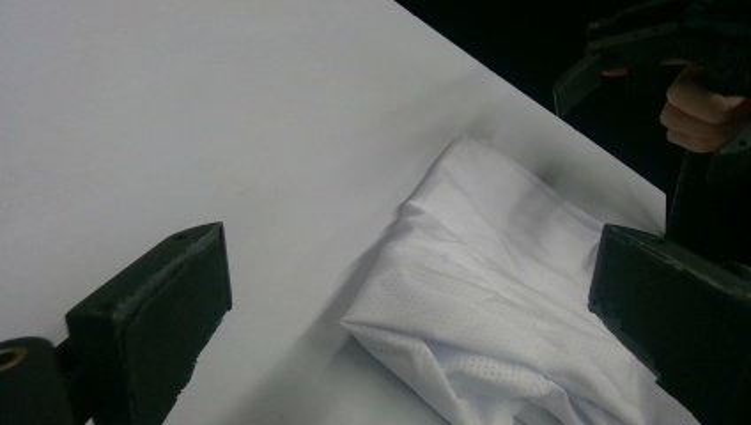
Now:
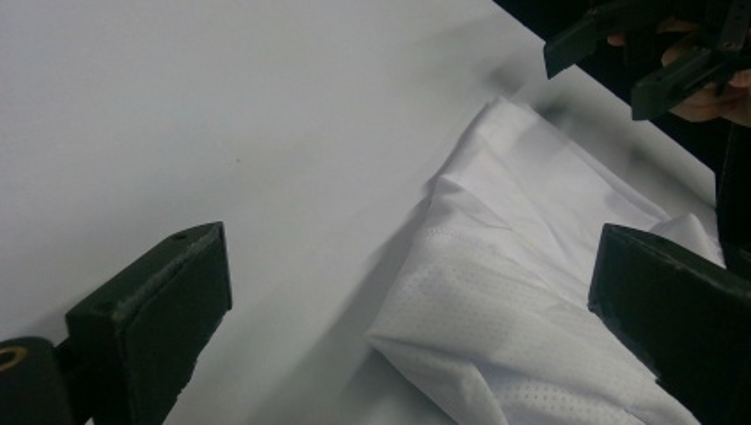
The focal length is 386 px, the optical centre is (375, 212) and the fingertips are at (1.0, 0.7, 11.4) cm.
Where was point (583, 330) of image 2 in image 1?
[511, 316]
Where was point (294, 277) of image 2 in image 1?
[285, 283]
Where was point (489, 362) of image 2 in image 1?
[435, 339]
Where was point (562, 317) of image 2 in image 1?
[494, 307]
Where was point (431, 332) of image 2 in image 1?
[389, 317]
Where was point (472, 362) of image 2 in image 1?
[421, 339]
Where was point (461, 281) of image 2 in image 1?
[415, 280]
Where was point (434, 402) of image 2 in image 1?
[396, 374]
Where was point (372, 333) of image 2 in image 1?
[345, 319]
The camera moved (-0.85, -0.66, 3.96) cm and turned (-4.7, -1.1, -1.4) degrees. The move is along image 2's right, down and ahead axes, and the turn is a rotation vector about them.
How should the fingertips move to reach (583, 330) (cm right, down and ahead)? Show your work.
Same point in image 1: (511, 316)
Lens distortion: small
With the camera's turn undone = (511, 316) rotated by (4.7, 1.1, 1.4) degrees = (515, 287)
Parallax in x = 515 - 583 = -68 px
Pixels from centre = 515 - 375 = 140 px
Depth = (focal length * move right - pixels from centre * move ahead) / parallax = (386 * (-0.85) - 140 * 3.96) / (-68) = (-328.1 - 554.4) / (-68) = -882.5 / (-68) = 13.0 cm
Right of the camera = (x - centre x) * depth / focal length = (583 - 375) * 13.0 / 386 = 7.0 cm
Down from the camera = (y - centre y) * depth / focal length = (330 - 212) * 13.0 / 386 = 4.0 cm
Offset = (right, down, depth) - fingertips = (7.0, 4.0, 13.0) - (1.0, 0.7, 11.4) = (6.0, 3.3, 1.6) cm
Between the fingers? no
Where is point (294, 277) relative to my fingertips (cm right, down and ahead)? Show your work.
Same point in image 1: (285, 283)
Lens distortion: small
With the camera's turn undone = (285, 283) rotated by (4.7, 1.1, 1.4) degrees = (292, 248)
Parallax in y = 248 - 277 = -29 px
Pixels from centre = 248 - 212 = 36 px
Depth = (focal length * move down - pixels from centre * move ahead) / parallax = (386 * (-0.66) - 36 * 3.96) / (-29) = (-254.76 - 142.56) / (-29) = -397.32 / (-29) = 13.7 cm
Right of the camera = (x - centre x) * depth / focal length = (294 - 375) * 13.7 / 386 = -2.9 cm
Down from the camera = (y - centre y) * depth / focal length = (277 - 212) * 13.7 / 386 = 2.3 cm
Offset = (right, down, depth) - fingertips = (-2.9, 2.3, 13.7) - (1.0, 0.7, 11.4) = (-3.9, 1.6, 2.3) cm
Between the fingers? no
